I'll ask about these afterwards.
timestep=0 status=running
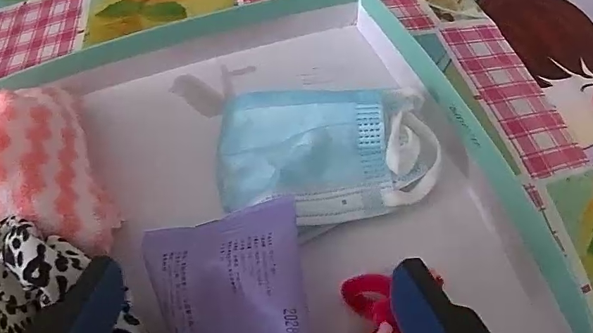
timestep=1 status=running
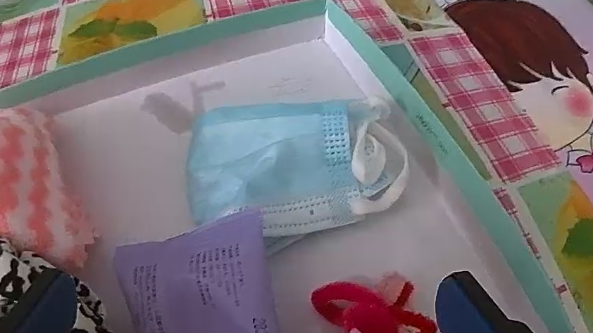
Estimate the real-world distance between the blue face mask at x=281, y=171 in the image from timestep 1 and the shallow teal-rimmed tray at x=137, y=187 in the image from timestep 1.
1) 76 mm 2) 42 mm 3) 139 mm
1

